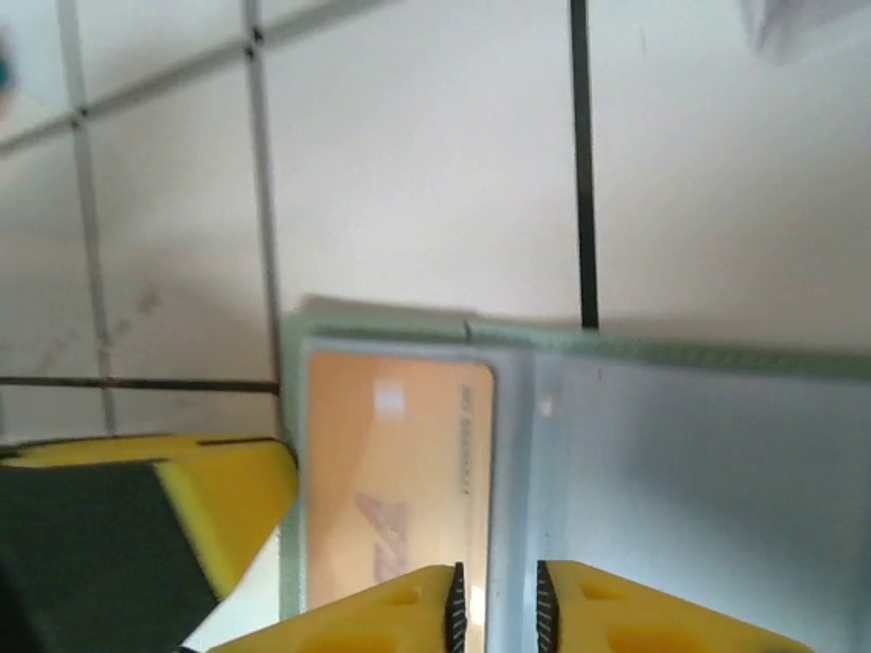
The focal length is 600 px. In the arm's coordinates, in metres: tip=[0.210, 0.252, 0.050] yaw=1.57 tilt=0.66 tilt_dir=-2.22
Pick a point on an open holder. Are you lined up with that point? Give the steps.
Open holder: at (609, 365)
Going straight down, the gripper lands at: (600, 521)
Error right in the picture ≈ 0.001 m
Error up in the picture ≈ 0.033 m
Picture right, in the arm's axes = (cos(yaw), sin(yaw)) = (cos(1.57), sin(1.57)) = (0.001, 1.000)
Picture up, in the arm's axes = (-sin(yaw), cos(yaw)) = (-1.000, 0.001)
Move = error right × picture right + error up × picture up = 0.001 × (0.001, 1.000) + 0.033 × (-1.000, 0.001) = (-0.033, 0.001) m
New position = tip + move = (0.210, 0.252) + (-0.033, 0.001) = (0.177, 0.253) m
Distance to move = √((-0.033)² + 0.001²) = 0.033 m
Lined up (within 0.02 m)? 0.033 ≥ 0.02, so no
